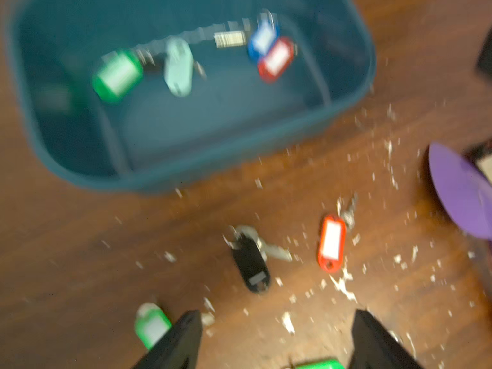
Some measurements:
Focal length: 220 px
If the red tag seen at x=277, y=60 is pushed straight away from the green key tag seen at x=179, y=64, which way does the red tag seen at x=277, y=60 slide in the image, left or right?
1) right
2) left
Answer:
1)
Which of the red tag seen at x=277, y=60 or the green key tag seen at x=179, y=64 would a right-to-left scan of the image pass over first?
1) the green key tag
2) the red tag
Answer:
2)
